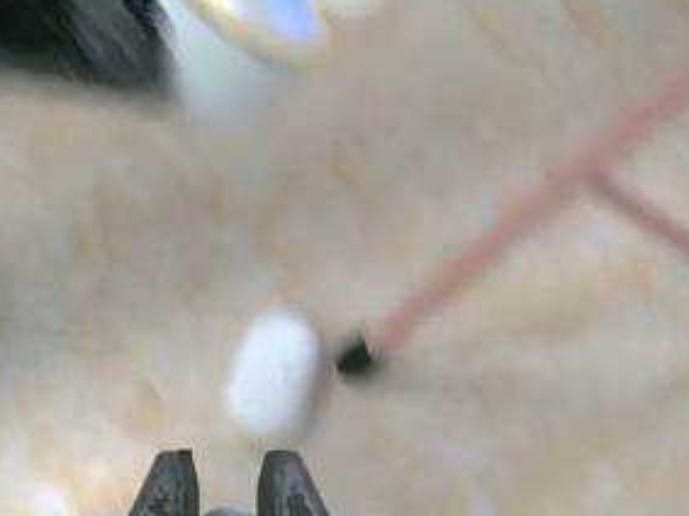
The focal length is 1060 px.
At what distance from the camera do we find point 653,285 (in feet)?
1.771

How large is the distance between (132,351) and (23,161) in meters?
0.142

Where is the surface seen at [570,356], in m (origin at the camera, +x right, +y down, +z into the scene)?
(0.109, 0.049, 0.518)

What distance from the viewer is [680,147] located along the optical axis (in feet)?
1.927

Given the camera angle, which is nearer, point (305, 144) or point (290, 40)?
point (290, 40)

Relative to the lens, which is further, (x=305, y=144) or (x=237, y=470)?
(x=305, y=144)

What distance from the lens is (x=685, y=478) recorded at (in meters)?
0.484

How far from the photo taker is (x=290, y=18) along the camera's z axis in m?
0.182

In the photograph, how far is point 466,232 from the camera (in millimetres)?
558

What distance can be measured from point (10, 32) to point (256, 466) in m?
0.330

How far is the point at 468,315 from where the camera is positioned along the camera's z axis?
531 mm

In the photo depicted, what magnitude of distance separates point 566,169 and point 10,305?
296mm

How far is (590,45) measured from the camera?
63.0 centimetres

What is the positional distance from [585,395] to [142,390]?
0.700 feet

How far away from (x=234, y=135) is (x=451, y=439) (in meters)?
0.215

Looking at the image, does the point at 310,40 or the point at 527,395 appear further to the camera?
the point at 527,395

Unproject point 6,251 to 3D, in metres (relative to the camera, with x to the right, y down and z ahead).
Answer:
(-0.182, -0.003, 0.554)

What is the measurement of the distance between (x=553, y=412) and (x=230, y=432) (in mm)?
153

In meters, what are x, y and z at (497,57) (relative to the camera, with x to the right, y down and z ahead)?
(0.087, -0.115, 0.624)

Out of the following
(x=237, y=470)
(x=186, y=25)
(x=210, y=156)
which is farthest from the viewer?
(x=210, y=156)

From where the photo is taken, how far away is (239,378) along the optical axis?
1.600ft

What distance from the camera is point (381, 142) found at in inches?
23.26

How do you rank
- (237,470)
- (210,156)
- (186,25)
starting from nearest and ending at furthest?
(186,25), (237,470), (210,156)
